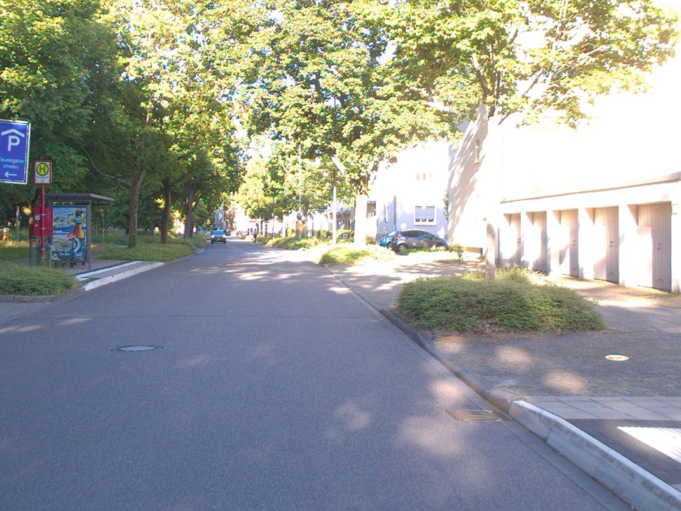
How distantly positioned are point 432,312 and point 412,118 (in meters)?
21.5

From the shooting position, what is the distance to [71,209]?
1140 inches

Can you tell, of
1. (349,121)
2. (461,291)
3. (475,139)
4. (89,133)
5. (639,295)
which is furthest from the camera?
(475,139)

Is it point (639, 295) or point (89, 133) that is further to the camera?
point (89, 133)

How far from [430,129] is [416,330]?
2192 cm

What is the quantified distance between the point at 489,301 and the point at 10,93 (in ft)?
38.3

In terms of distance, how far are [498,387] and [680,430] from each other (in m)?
2.64

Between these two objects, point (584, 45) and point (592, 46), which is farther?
point (592, 46)

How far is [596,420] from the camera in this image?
24.0ft

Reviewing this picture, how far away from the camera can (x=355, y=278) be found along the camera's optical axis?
27349 millimetres

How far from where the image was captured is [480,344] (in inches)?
479

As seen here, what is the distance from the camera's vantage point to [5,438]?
6.86 m

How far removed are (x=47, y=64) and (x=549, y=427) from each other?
1528 cm

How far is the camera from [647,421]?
23.5 feet

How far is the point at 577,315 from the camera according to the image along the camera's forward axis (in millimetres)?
13060

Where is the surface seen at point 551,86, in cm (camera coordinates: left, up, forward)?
(-351, 270, 1449)

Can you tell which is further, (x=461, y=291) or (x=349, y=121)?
(x=349, y=121)

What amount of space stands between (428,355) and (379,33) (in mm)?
6133

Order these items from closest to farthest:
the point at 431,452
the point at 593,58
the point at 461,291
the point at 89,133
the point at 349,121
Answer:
the point at 431,452, the point at 461,291, the point at 593,58, the point at 349,121, the point at 89,133

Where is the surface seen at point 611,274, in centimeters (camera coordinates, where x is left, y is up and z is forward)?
(-716, -47, 2309)

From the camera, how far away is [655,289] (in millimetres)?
19958

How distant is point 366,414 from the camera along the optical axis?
7968 millimetres

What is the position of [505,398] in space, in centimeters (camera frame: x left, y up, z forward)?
(-160, -132, 847)
